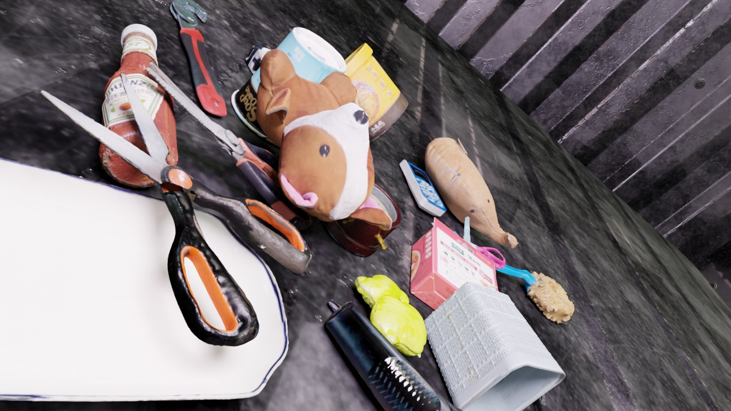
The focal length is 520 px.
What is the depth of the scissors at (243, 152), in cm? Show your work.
Opposite edges: (154, 64), (304, 230)
Actual size parallel to the image plane ~ 21.8 cm
Size in pixels = sqrt((304 - 154)**2 + (230 - 64)**2) = 224 px
Depth = focal length * actual size / size in pixels = 520 * 21.8 / 224 = 50.6 cm
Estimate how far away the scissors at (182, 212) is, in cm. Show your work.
Opposite edges: (52, 95), (210, 344)
Actual size parallel to the image plane ~ 21.1 cm
Size in pixels = sqrt((210 - 52)**2 + (344 - 95)**2) = 295 px
Depth = focal length * actual size / size in pixels = 520 * 21.1 / 295 = 37.2 cm
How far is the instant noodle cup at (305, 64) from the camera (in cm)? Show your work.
Opposite edges: (244, 123), (326, 41)
Actual size parallel to the image plane ~ 14.5 cm
Size in pixels = sqrt((326 - 244)**2 + (123 - 41)**2) = 116 px
Depth = focal length * actual size / size in pixels = 520 * 14.5 / 116 = 65.0 cm
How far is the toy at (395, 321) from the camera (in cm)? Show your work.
Opposite edges: (358, 276), (423, 349)
Actual size parallel to the image plane ~ 9.7 cm
Size in pixels = sqrt((423 - 358)**2 + (349 - 276)**2) = 98 px
Depth = focal length * actual size / size in pixels = 520 * 9.7 / 98 = 51.5 cm
